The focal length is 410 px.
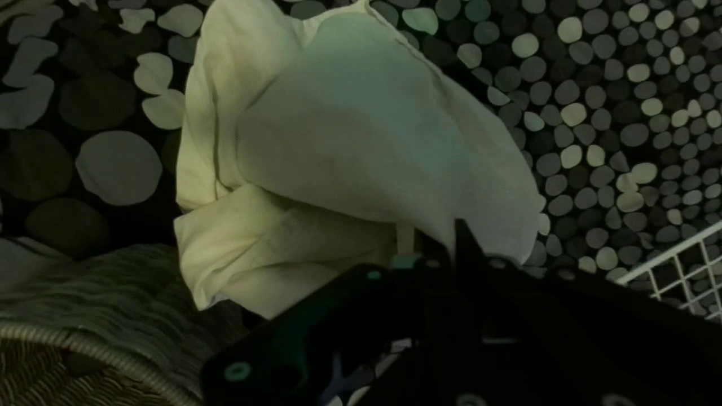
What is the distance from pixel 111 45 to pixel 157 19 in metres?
0.056

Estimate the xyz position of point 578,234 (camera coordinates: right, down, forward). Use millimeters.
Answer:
(266, 37, 513)

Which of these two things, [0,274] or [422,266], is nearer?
[422,266]

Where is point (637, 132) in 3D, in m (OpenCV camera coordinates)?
(0.328, -0.087, 0.496)

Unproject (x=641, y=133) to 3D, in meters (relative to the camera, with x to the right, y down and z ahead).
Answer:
(0.333, -0.085, 0.497)

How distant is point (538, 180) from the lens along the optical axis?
49.0cm

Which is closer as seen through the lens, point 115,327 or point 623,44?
point 115,327

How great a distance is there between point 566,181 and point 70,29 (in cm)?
58.9

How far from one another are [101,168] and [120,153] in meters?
0.027

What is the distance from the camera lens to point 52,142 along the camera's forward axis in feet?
1.454

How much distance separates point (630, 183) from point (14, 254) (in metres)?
0.713

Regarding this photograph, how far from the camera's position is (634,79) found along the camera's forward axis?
488 millimetres

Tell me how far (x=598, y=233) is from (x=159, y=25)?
569 mm

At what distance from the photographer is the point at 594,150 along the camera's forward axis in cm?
49.5

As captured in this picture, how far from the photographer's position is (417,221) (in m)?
0.158

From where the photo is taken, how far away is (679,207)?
522mm

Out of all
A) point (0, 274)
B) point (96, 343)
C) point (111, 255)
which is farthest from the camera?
point (0, 274)

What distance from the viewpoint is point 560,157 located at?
488 mm

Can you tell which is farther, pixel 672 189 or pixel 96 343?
pixel 672 189

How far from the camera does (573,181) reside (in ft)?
1.633

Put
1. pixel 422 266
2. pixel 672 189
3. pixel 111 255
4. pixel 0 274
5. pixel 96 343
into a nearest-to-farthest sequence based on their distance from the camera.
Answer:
pixel 422 266
pixel 96 343
pixel 111 255
pixel 0 274
pixel 672 189

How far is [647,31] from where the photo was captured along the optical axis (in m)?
0.482

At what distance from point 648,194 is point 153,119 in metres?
0.590
